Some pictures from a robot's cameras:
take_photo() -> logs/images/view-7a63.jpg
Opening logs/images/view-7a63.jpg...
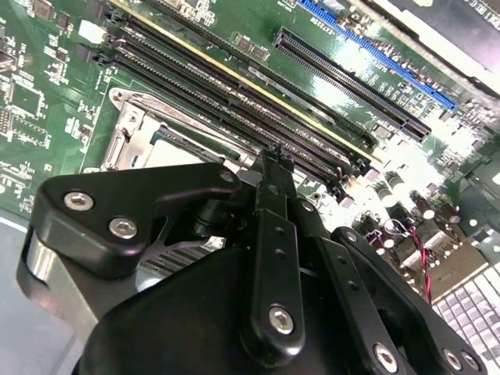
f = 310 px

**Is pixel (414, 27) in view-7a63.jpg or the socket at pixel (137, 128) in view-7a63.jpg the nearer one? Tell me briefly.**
Should be pixel (414, 27) in view-7a63.jpg.

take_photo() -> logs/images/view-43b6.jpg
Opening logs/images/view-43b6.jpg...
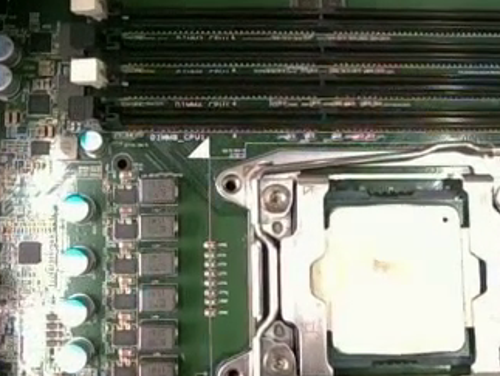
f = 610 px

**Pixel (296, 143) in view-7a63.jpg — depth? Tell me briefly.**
16.8 centimeters or so.

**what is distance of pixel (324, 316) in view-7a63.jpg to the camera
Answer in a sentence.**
I'd estimate 7.8 centimeters.

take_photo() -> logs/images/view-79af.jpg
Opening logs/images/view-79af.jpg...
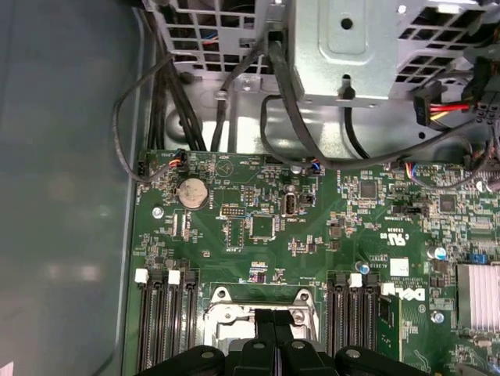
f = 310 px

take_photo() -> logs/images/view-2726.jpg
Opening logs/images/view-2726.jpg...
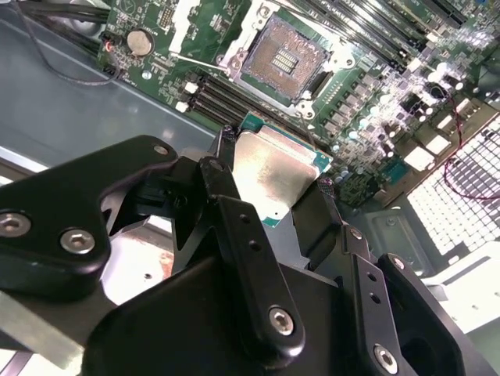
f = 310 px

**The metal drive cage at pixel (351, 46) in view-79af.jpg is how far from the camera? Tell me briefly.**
Roughly 14.2 centimeters from the viewpoint.

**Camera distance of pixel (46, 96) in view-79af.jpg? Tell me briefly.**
Estimated at 12.1 centimeters.

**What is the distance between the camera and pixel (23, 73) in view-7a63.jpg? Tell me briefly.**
Somewhere near 16.2 centimeters.

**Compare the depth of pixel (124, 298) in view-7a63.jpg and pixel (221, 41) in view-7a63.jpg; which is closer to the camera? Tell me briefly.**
Should be pixel (124, 298) in view-7a63.jpg.

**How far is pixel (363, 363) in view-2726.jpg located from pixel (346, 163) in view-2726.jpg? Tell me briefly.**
Somewhere around 27.3 centimeters.

